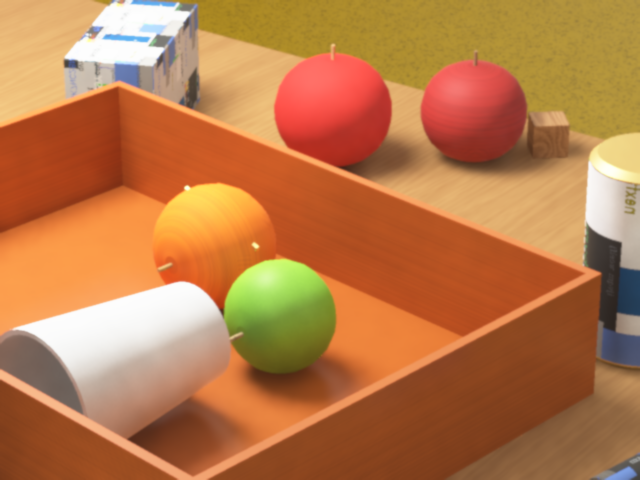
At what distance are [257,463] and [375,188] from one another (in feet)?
0.989

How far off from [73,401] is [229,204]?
0.164 metres

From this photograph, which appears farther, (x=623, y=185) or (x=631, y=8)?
(x=631, y=8)

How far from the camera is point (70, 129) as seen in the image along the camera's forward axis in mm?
1389

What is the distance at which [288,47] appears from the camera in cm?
403.6

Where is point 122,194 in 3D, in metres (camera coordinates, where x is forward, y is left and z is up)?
(1.426, 0.131, 0.030)

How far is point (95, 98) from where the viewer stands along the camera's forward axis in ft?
4.580

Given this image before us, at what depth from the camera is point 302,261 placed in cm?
133.0

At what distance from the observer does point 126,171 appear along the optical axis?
1.431m

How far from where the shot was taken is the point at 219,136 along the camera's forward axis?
1.349 meters

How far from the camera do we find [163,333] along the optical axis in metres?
1.117

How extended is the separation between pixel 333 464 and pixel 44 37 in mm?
746

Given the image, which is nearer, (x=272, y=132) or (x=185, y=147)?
(x=185, y=147)

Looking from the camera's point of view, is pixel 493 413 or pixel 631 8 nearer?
pixel 493 413

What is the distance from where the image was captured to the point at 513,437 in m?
1.150

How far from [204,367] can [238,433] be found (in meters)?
0.043

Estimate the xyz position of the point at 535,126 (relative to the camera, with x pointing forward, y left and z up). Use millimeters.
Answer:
(1475, -148, 78)
